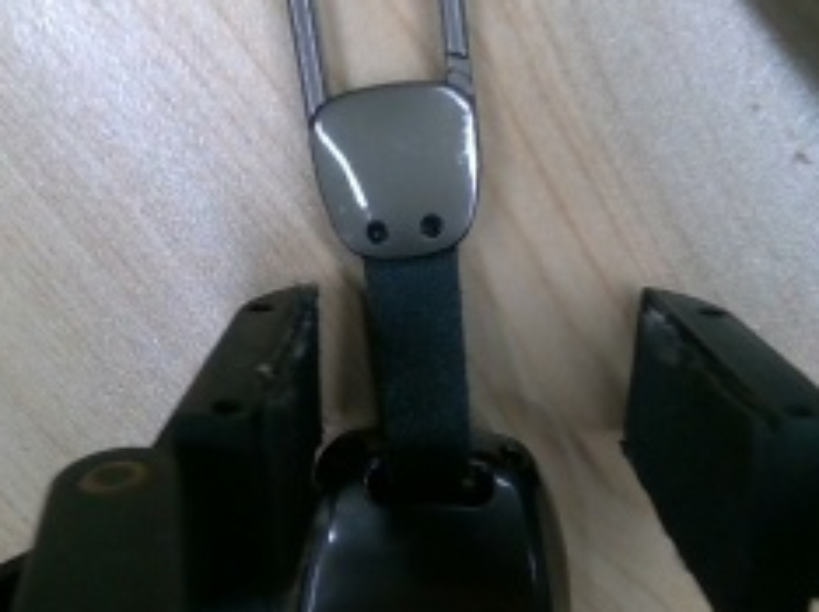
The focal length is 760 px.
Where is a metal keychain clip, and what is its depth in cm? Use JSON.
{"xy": [393, 134], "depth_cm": 9.2}
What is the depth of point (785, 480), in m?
0.07
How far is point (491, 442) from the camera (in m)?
0.10
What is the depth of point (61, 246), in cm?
10.6
